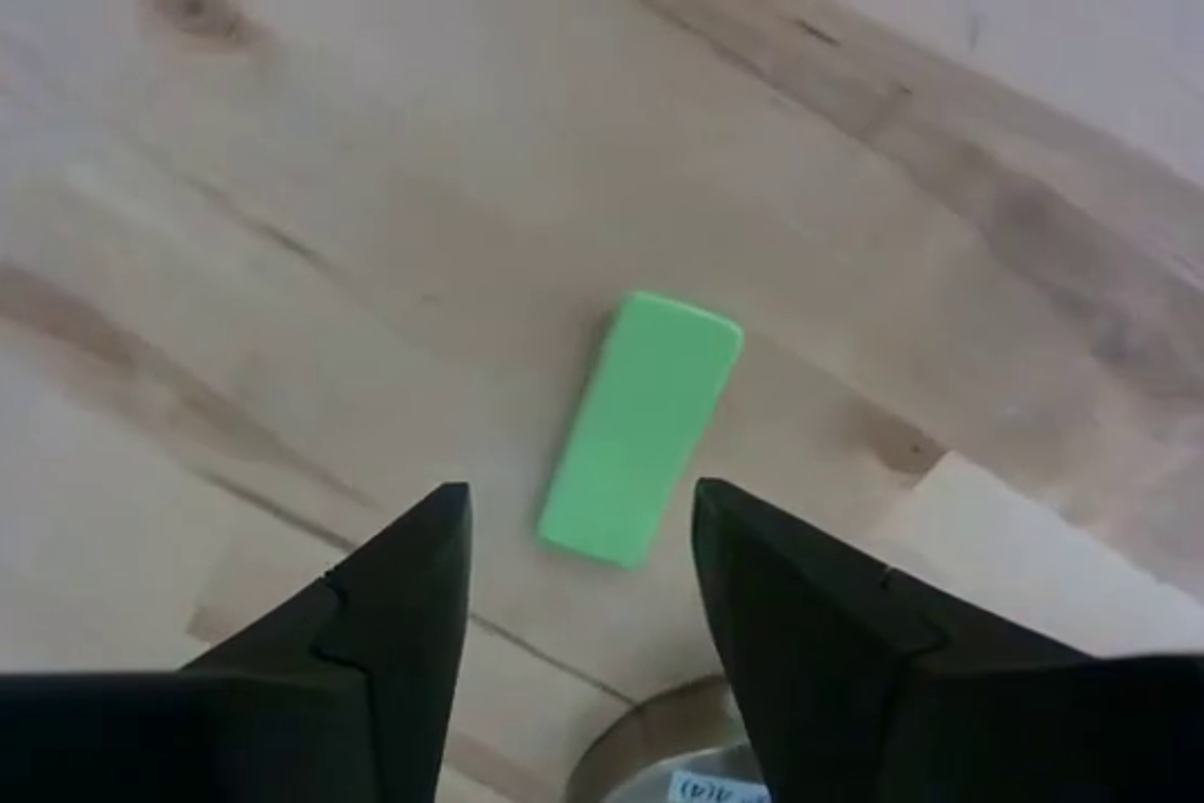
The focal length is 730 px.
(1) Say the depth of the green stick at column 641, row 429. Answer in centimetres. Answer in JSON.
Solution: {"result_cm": 13.3}
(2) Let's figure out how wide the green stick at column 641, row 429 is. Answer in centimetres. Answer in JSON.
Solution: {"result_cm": 2.2}
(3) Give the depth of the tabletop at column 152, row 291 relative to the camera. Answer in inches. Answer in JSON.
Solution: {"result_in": 5.6}
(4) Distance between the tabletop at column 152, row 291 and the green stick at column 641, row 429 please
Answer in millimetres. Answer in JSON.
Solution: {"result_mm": 98}
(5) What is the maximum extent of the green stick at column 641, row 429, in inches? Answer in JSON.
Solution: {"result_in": 2.0}
